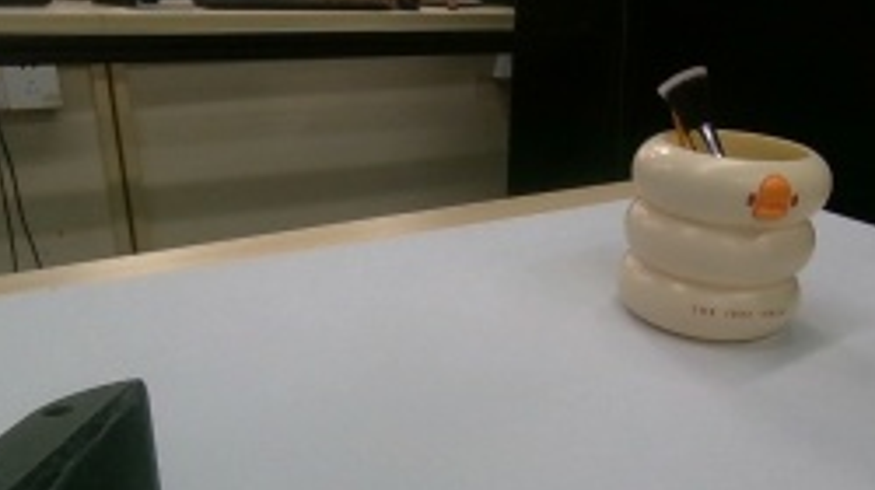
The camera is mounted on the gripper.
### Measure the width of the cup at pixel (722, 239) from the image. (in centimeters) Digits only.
9.7

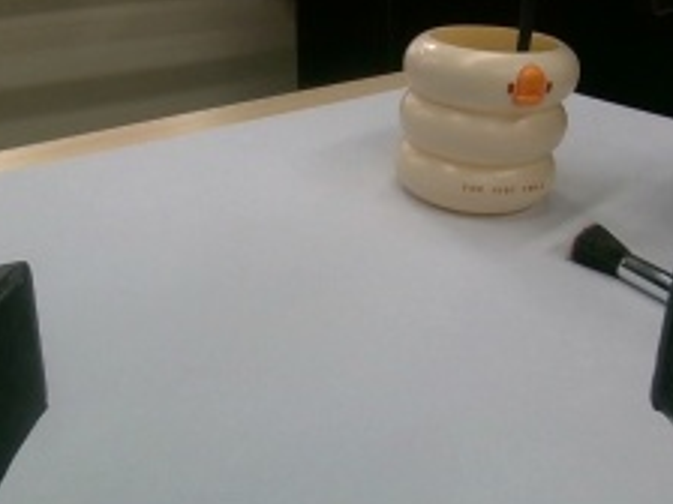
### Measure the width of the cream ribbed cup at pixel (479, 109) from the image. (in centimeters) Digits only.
9.6

